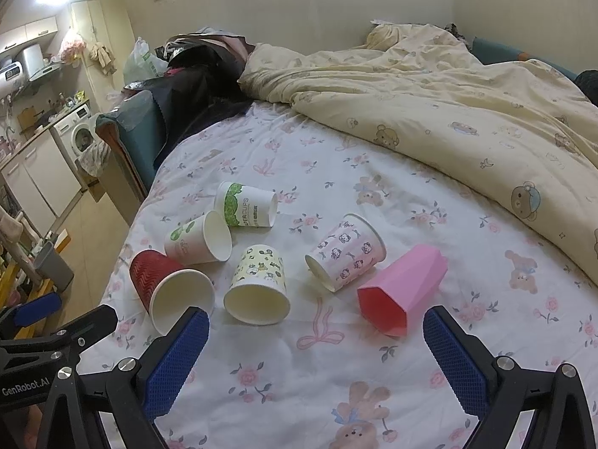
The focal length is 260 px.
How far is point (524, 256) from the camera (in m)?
0.266
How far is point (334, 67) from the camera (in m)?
0.739
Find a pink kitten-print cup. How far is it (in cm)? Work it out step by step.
Location: (351, 249)
Endpoints: (328, 234), (363, 273)
Size in the image = sqrt((363 - 328)**2 + (273 - 234)**2) = 52 px
Physical size ~ 5.7 cm
Distance from the camera = focal length * physical size / size in the image = 260 * 5.7 / 52 = 28.5 cm
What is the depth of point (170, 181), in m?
0.495
